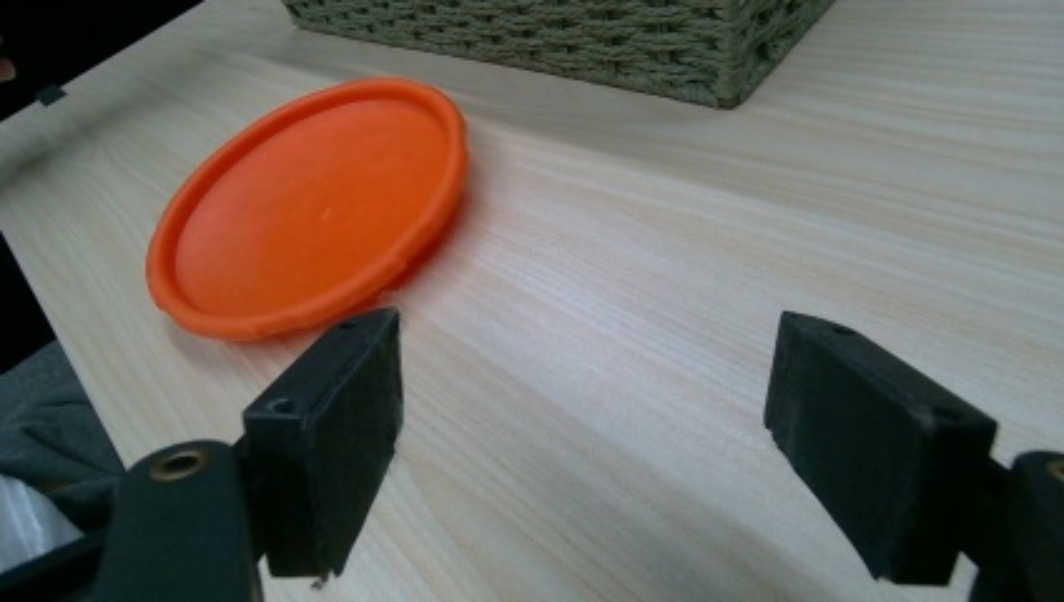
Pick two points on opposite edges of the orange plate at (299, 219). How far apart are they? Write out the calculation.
Real size ≈ 14.2 cm
Edges: (169, 310), (454, 110)
Size in pixels = sqrt((454 - 169)^2 + (310 - 110)^2) = 348 px
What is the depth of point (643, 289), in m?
0.179
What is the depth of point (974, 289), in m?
0.147
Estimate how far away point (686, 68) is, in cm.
22.2
